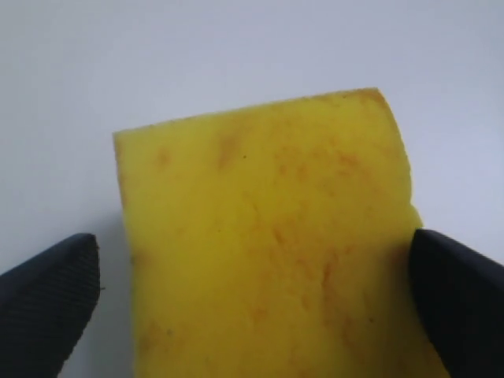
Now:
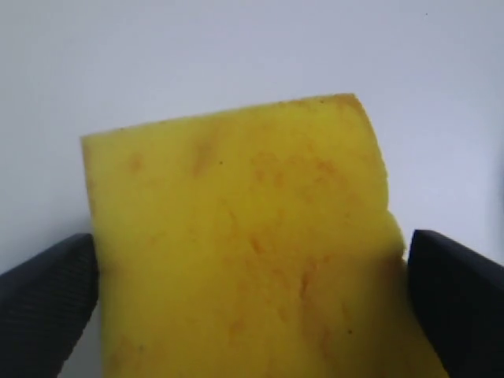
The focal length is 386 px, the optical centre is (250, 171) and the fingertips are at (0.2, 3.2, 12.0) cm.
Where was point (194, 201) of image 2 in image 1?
[219, 194]
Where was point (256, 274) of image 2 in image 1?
[279, 264]
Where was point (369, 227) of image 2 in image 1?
[392, 220]
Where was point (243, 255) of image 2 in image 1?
[266, 246]
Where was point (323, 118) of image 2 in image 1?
[346, 113]
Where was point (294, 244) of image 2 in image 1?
[316, 236]
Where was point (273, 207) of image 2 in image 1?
[296, 200]
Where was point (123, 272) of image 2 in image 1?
[152, 260]
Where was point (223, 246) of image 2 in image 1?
[247, 237]
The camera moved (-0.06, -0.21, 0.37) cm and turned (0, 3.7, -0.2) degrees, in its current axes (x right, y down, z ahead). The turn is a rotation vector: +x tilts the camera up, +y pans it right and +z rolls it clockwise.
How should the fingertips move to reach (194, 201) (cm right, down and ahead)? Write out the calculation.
Match in image 1: (219, 194)
Lens distortion: small
With the camera's turn undone = (219, 194) rotated by (0, -3.7, 0.2) degrees = (194, 194)
Disparity in y = 194 - 201 = -7 px, too small to triangulate
Depth by eye ≈ 12.5 cm
Right of the camera = (x - centre x) × depth / focal length = (194 - 250) × 12.5 / 386 = -1.8 cm
Down from the camera = (y - centre y) × depth / focal length = (201 - 171) × 12.5 / 386 = 1.0 cm
Offset = (right, down, depth) - fingertips = (-1.8, 1.0, 12.5) - (0.2, 3.2, 12.0) = (-2.0, -2.2, 0.5) cm
Between the fingers? no
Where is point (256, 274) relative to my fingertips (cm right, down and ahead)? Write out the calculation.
Match in image 1: (279, 264)
Lens distortion: small
With the camera's turn undone = (279, 264) rotated by (0, -3.7, 0.2) degrees = (254, 264)
Disparity in y = 264 - 274 = -10 px
Pixels from centre = 264 - 171 = 93 px
Depth = (focal length × move down - pixels from centre × move ahead) / disparity = (386 × (-0.21) - 93 × 0.37) / (-10) = (-81.06 - 34.41) / (-10) = -115.47 / (-10) = 11.5 cm
Right of the camera = (x - centre x) × depth / focal length = (256 - 250) × 11.5 / 386 = 0.2 cm
Down from the camera = (y - centre y) × depth / focal length = (274 - 171) × 11.5 / 386 = 3.1 cm
Offset = (right, down, depth) - fingertips = (0.2, 3.1, 11.5) - (0.2, 3.2, 12.0) = (0.0, -0.1, -0.5) cm
Between the fingers? yes
